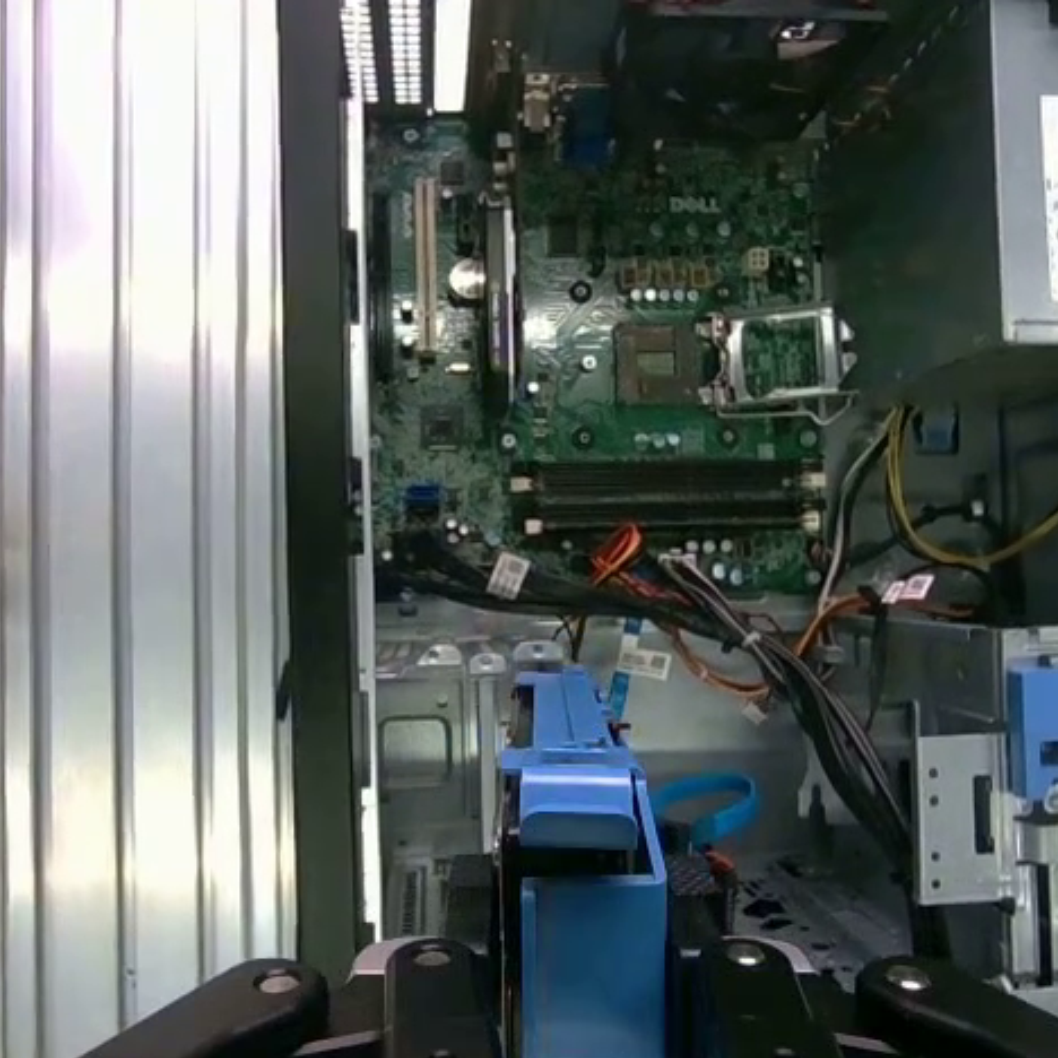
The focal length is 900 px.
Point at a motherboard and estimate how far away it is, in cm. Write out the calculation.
Location: (652, 408)
Opposite edges: (589, 552), (601, 163)
Apparent size = sqrt((601 - 589)**2 + (552 - 163)**2) = 389 px
Real size ~ 20.0 cm
Distance = focal length * real size / apparent size = 900 * 20.0 / 389 = 46.3 cm
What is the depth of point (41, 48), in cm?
44.9
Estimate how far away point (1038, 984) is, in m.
0.325
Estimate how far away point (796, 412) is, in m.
0.450
